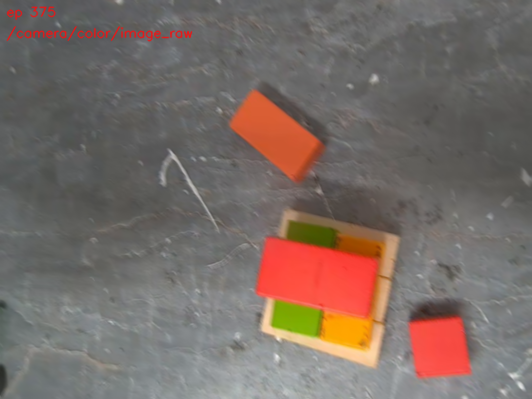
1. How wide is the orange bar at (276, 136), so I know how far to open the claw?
About 0.03 metres.
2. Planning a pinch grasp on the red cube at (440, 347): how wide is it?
About 0.03 metres.
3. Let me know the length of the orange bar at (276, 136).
About 0.06 metres.
